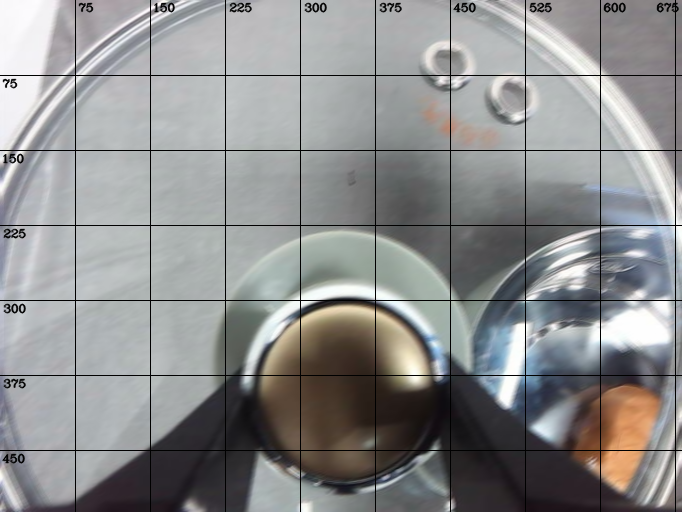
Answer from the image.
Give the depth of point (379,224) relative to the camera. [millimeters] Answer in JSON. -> {"result_mm": 502}
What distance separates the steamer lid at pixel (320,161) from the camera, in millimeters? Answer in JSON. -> {"result_mm": 526}
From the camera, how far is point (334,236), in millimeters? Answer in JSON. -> {"result_mm": 129}
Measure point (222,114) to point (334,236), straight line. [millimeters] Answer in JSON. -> {"result_mm": 470}
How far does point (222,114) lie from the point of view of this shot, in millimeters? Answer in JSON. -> {"result_mm": 550}
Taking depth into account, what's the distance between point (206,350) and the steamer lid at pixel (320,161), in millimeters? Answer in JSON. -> {"result_mm": 229}
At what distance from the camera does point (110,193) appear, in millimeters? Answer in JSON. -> {"result_mm": 529}
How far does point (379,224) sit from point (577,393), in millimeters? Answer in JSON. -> {"result_mm": 236}
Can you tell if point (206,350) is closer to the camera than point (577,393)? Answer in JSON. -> {"result": false}
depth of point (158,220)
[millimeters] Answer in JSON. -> {"result_mm": 517}
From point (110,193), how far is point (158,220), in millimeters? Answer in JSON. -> {"result_mm": 65}
